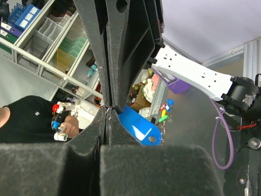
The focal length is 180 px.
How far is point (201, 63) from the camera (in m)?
0.821
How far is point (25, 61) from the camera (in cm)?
219.9
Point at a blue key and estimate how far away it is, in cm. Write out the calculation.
Pixel: (138, 126)
Endpoints: (120, 113), (159, 143)
Apparent span = √((159 - 120)² + (143 - 113)²) = 49 px
True span ≈ 3.9 cm
Depth = focal length × true span / apparent span = 180 × 3.9 / 49 = 14.3 cm
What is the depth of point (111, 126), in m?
0.099
